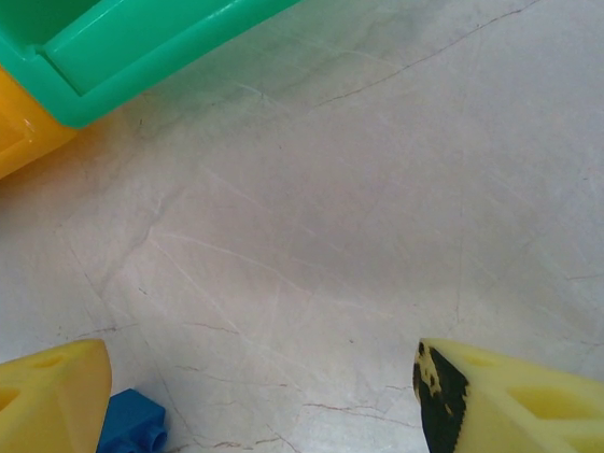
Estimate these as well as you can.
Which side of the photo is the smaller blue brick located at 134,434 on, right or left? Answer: left
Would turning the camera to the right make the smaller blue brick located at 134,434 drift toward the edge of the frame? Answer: yes
